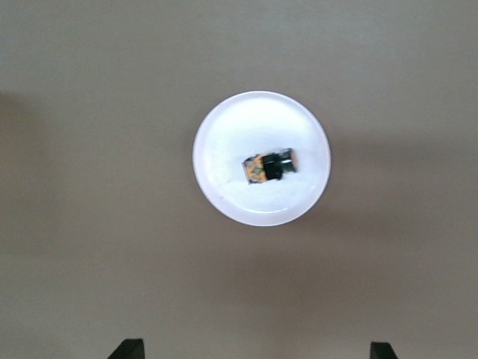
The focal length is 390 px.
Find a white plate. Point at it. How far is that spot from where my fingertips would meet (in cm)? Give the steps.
Where the fingertips would meet: pixel (260, 351), depth ~ 16.4 cm
White plate: pixel (251, 123), depth ~ 51.6 cm
Forward = object depth - fingertip depth = 51.6 - 16.4 = 35.2 cm
Right of the fingertips ~ -3.6 cm
Down from the fingertips ~ -17.9 cm
Distance = sqrt(forward**2 + right**2 + down**2) = sqrt(35.2**2 + (-3.6)**2 + (-17.9)**2) = 39.7 cm
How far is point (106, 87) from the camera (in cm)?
52.2
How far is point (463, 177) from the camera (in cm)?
51.9
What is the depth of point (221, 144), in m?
0.530
